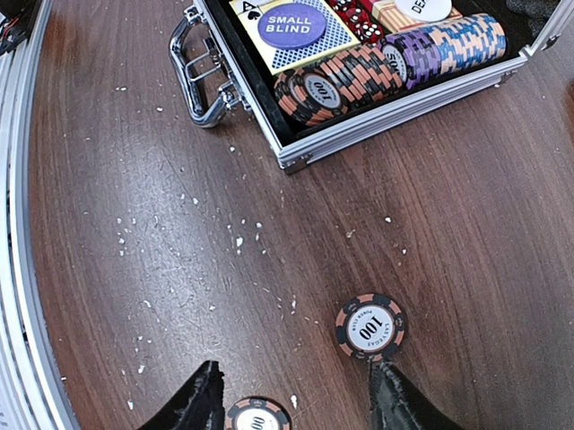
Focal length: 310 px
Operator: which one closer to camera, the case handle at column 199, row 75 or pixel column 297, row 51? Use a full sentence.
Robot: Looking at the case handle at column 199, row 75 and pixel column 297, row 51, the camera sits closer to pixel column 297, row 51.
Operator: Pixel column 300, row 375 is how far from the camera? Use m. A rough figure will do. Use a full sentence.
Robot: Pixel column 300, row 375 is at a depth of 0.16 m.
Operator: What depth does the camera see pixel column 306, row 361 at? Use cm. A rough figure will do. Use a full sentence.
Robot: From the viewpoint of this photo, pixel column 306, row 361 is 16 cm away.
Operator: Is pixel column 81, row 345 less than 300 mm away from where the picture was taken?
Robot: yes
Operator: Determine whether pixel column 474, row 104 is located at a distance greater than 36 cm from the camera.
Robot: no
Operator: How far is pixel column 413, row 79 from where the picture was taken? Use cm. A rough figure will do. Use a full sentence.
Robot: The depth of pixel column 413, row 79 is 16 cm.
